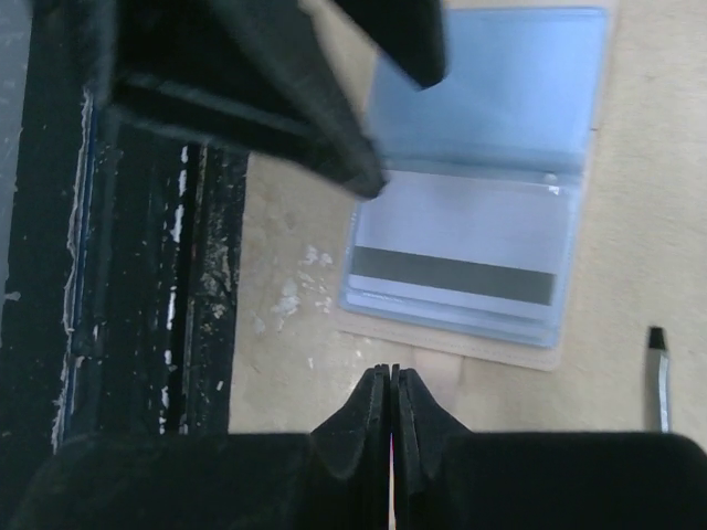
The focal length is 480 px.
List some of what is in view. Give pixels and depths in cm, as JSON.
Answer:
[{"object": "credit card", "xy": [457, 236], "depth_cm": 20.0}]

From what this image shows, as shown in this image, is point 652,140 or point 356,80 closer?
point 652,140

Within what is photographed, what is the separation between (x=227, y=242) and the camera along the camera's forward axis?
25.3 cm

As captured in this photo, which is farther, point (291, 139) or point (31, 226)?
point (31, 226)

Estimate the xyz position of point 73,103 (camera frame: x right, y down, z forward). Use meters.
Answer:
(-0.156, -0.090, 0.282)

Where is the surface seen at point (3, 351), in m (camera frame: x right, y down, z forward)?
(-0.199, 0.050, 0.290)

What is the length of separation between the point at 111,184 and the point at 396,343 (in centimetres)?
17.9

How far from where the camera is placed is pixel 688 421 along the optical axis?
0.572 ft

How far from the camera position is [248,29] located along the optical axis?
9.9 cm

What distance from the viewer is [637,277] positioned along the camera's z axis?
184mm

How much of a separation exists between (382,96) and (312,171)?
0.288 feet

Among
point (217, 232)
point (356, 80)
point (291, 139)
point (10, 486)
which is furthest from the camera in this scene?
point (10, 486)

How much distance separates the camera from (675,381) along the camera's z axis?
177 mm

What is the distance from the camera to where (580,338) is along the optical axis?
190mm

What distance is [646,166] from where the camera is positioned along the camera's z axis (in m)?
0.185

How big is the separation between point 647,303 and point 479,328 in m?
0.068

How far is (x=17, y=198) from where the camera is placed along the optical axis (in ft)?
0.960

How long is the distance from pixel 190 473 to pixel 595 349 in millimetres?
191
